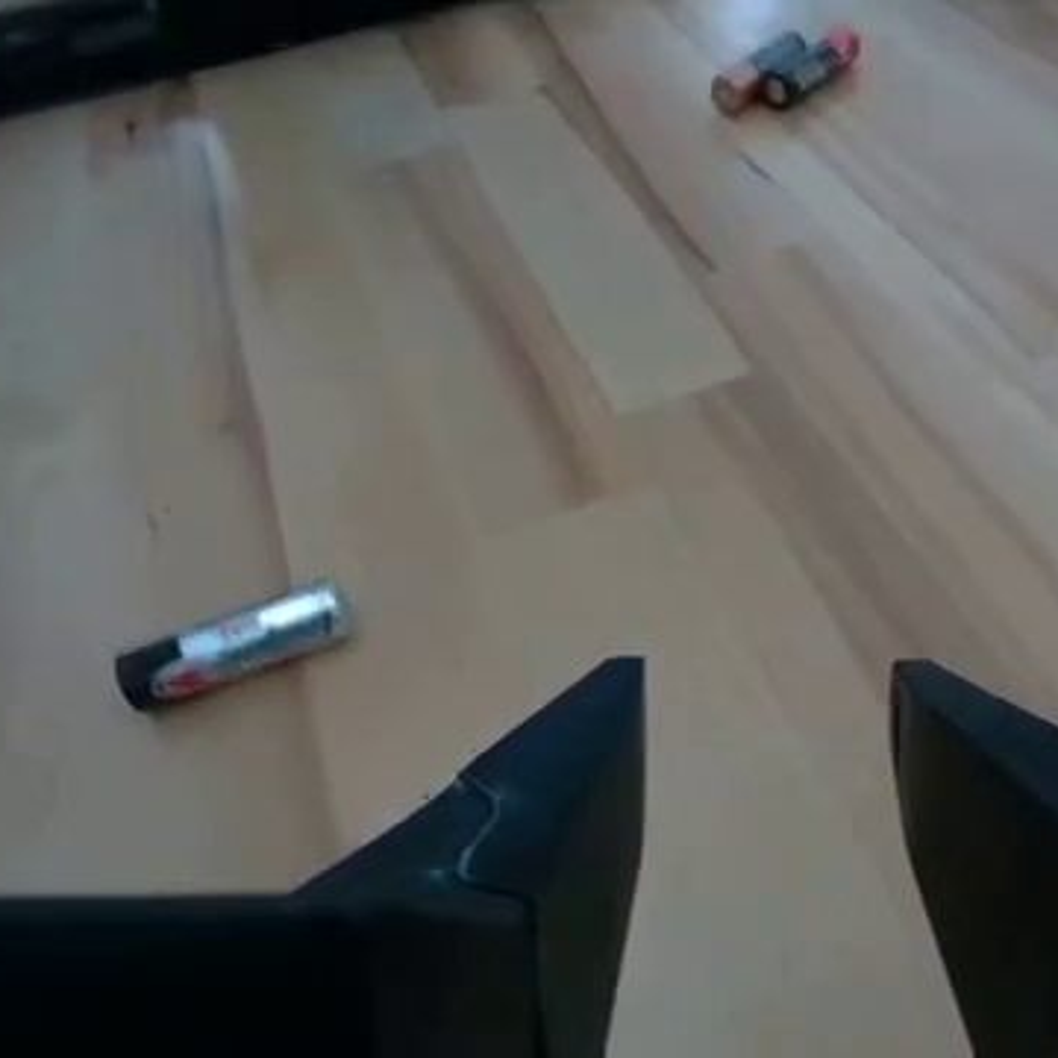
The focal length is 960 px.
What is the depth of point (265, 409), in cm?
27.4
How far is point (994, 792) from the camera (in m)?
0.077
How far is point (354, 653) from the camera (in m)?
0.216
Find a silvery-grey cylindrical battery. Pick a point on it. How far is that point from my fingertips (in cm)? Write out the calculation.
Where the fingertips would meet: pixel (764, 698), depth ≈ 10.9 cm
Silvery-grey cylindrical battery: pixel (236, 648), depth ≈ 20.6 cm
Forward = object depth − fingertip depth = 20.6 − 10.9 = 9.7 cm
Right of the fingertips ≈ -10.5 cm
Down from the fingertips ≈ 0.6 cm
Total distance = √(forward² + right² + down²) = √(9.7² + (-10.5)² + 0.6²) = 14.3 cm
